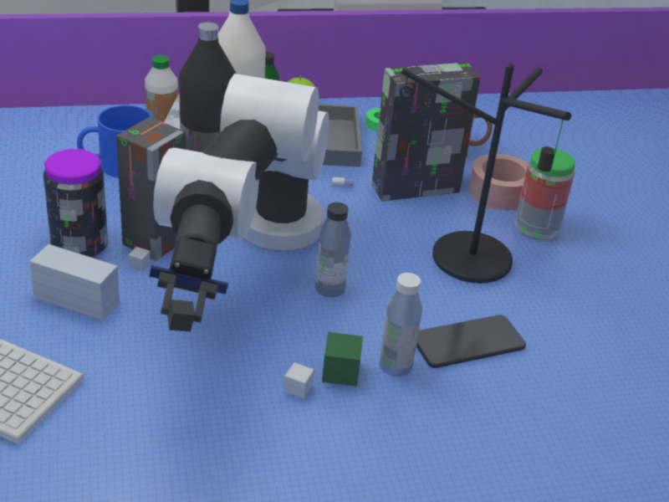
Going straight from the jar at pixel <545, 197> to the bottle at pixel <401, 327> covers 0.42 m.
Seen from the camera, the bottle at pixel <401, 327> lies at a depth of 1.32 m.
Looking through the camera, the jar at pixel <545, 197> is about 1.61 m away.
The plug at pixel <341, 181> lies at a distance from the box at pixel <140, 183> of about 0.40 m.
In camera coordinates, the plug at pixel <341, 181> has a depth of 1.74 m.
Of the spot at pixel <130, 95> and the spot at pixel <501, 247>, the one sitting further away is the spot at pixel <130, 95>.
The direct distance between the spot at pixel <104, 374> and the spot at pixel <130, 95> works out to 0.83 m.
